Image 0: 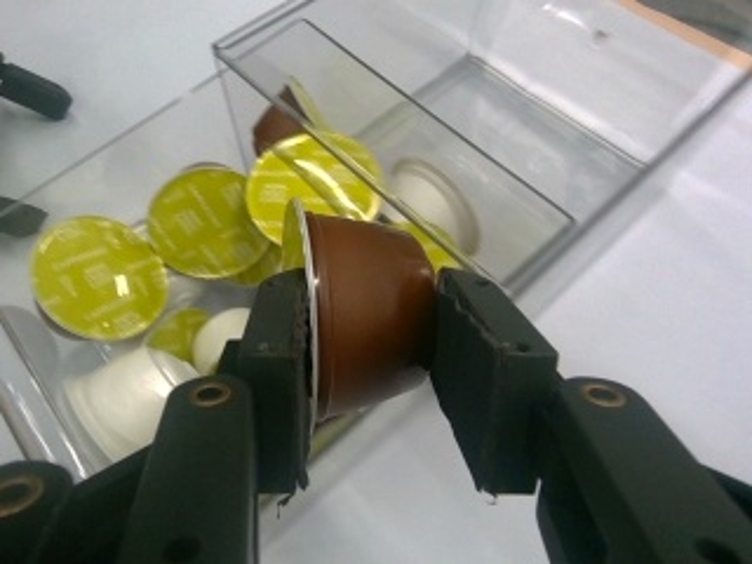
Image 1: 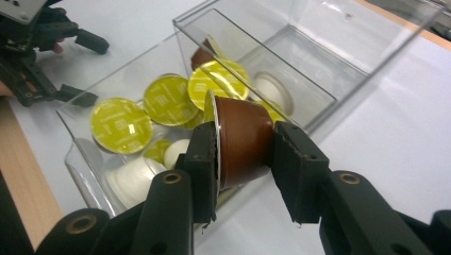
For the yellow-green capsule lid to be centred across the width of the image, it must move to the right.
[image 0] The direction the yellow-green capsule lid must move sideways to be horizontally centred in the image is right.
